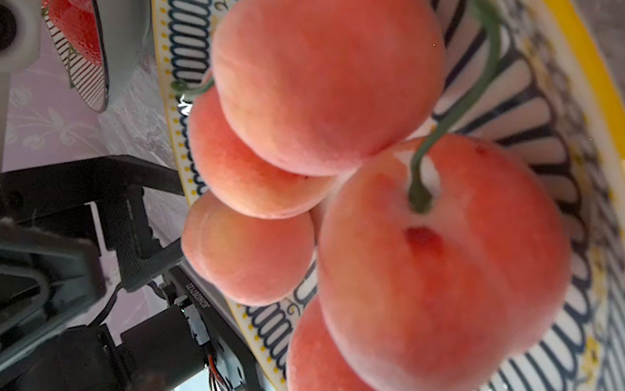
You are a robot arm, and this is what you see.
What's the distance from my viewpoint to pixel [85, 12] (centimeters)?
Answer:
about 28.4 centimeters
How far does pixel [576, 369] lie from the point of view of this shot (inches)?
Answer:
about 3.5 inches
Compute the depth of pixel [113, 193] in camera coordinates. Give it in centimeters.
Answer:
about 25.1 centimeters
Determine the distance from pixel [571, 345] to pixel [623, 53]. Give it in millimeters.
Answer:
about 58 millimeters
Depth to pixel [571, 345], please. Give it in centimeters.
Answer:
about 9.1 centimeters
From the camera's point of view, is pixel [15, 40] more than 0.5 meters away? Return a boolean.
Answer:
false
